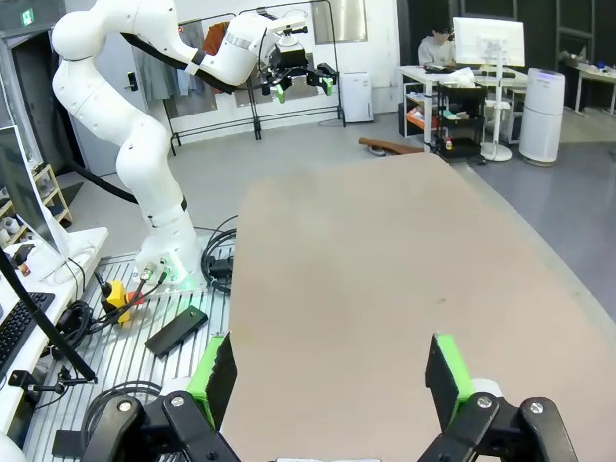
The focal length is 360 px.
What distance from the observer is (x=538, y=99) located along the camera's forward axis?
98.90 inches

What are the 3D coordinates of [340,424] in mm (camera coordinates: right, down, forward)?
(41, 245, 409)

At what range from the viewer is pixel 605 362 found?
38.7cm

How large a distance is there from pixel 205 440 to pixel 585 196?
3268 mm

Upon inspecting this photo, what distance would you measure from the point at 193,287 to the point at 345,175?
507mm

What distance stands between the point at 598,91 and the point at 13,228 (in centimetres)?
743.4

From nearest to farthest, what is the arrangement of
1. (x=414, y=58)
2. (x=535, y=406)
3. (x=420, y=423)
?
(x=535, y=406) < (x=420, y=423) < (x=414, y=58)

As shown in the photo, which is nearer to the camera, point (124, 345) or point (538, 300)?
point (538, 300)

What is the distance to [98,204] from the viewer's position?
3.276 m

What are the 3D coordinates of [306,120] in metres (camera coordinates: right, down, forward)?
(-0.026, -1.328, 4.214)

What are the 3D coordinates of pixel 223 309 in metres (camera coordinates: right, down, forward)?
(-0.201, 0.184, 0.824)

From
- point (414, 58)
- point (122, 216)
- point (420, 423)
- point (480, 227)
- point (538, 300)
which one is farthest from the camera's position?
point (414, 58)

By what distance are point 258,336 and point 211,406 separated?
46.8 centimetres

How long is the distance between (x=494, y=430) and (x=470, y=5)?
4.966 metres

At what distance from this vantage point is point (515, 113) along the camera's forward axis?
301.1 centimetres

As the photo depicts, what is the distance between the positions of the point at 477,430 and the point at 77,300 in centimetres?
98.5

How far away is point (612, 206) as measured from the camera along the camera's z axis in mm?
2176

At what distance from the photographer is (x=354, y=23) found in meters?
3.714

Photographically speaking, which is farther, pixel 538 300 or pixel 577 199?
pixel 577 199

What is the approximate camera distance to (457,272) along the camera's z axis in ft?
2.002

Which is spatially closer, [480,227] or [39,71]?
[480,227]

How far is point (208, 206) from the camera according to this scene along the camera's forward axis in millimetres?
2831

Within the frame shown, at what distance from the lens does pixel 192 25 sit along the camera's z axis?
11.362 ft
